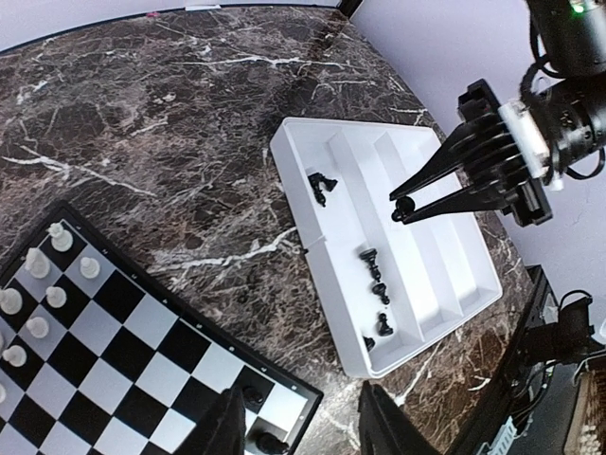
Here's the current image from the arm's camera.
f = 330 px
Estimate the distance from the camera to the spot at (x=533, y=131).
(A) 18.2 in
(B) 30.8 in
(C) 10.8 in
(D) 6.4 in
Answer: D
The spot at (x=153, y=365) — depth?
(A) 5.1 in
(B) 8.4 in
(C) 13.9 in
(D) 22.8 in
Answer: B
Report the depth value at the spot at (x=407, y=23).
(A) 11.4 in
(B) 22.2 in
Answer: B
how far away is the spot at (x=459, y=76) from the camera in this shot
(A) 37.8 in
(B) 6.6 in
(C) 11.8 in
(D) 21.1 in
Answer: D
How far do you reckon the spot at (x=375, y=241) is from the spot at (x=533, y=131)?
(A) 8.4 in
(B) 4.0 in
Answer: A
